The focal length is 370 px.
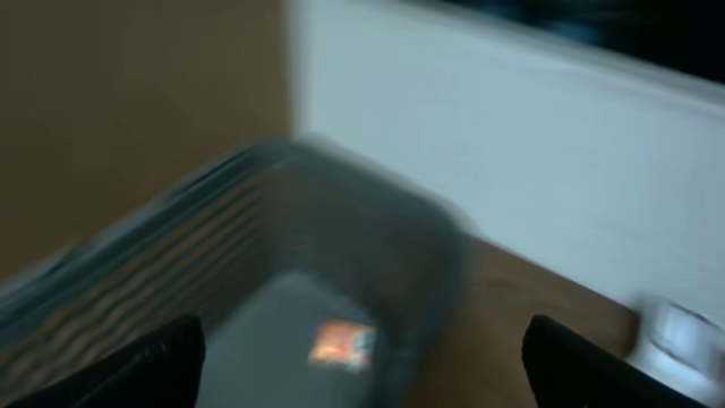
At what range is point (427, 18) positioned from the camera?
1.850 feet

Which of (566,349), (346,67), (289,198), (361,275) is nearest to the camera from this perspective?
(566,349)

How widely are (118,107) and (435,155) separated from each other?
501 mm

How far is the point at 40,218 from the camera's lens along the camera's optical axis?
43.0 centimetres

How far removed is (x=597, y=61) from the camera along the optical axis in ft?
1.581

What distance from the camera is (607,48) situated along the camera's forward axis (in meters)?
0.499

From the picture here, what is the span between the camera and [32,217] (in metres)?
0.423

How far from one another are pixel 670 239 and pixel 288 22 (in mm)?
670

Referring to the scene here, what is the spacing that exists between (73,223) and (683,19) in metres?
0.809

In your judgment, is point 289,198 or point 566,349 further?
point 289,198

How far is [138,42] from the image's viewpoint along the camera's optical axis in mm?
424

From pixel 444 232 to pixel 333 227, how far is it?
0.177 m

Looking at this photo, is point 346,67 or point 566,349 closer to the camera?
point 566,349

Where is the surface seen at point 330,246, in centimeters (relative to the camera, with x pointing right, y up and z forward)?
(-5.1, -6.1, 53.5)

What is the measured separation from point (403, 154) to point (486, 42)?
0.865 feet

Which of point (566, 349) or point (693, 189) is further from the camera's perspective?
point (693, 189)

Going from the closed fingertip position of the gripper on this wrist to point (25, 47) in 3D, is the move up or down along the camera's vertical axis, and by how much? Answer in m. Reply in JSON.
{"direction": "up", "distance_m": 0.184}

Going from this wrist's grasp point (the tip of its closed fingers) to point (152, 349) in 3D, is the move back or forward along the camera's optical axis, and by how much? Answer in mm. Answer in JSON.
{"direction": "back", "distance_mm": 22}

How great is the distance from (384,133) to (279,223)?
318 millimetres

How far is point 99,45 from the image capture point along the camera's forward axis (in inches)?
15.47

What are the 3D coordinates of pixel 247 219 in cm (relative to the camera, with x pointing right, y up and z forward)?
(-15.1, -1.9, 47.1)

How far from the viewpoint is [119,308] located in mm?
384

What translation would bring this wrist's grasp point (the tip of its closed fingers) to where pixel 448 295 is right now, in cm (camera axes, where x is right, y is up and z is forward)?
(7.8, -5.1, 24.9)

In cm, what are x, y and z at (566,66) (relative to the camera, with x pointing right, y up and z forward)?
(27.3, 18.7, 49.5)

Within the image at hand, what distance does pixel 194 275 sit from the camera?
44.9cm

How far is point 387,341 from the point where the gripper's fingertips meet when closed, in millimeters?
465

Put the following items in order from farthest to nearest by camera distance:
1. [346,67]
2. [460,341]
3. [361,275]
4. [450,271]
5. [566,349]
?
[346,67] → [460,341] → [361,275] → [450,271] → [566,349]
